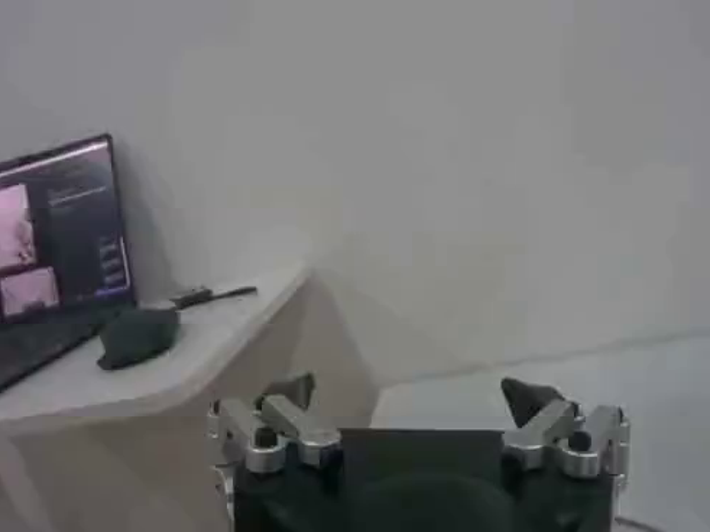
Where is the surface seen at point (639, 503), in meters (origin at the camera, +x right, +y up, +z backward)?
(0.241, -0.201, -0.385)

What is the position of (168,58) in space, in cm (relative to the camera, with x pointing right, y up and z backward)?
(-24.6, 27.5, -64.6)

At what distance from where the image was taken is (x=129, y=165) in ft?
2.288

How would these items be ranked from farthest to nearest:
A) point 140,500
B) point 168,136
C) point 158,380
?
point 140,500, point 168,136, point 158,380

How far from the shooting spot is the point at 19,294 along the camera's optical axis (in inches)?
27.65

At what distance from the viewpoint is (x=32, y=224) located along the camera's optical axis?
2.302 feet

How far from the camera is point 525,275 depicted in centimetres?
62.6

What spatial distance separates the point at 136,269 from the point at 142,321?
0.322 meters

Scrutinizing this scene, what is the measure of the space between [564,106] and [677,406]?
0.363m

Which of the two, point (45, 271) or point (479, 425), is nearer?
point (479, 425)

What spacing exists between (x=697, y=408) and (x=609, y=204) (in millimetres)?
254

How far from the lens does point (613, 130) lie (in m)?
0.558

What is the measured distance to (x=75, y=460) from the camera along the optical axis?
879 mm

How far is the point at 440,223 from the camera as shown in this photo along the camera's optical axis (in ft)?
2.070

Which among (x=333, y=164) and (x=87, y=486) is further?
(x=87, y=486)

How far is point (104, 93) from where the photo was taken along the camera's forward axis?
0.677 m

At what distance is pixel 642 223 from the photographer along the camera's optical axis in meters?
0.577

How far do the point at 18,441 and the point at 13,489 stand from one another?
0.105 m

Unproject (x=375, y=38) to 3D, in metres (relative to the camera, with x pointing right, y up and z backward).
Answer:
(0.026, 0.281, -0.586)

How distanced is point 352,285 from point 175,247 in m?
0.268

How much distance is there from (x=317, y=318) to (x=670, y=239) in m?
0.485

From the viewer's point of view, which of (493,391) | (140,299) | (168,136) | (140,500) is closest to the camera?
(493,391)

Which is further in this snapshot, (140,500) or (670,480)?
(140,500)
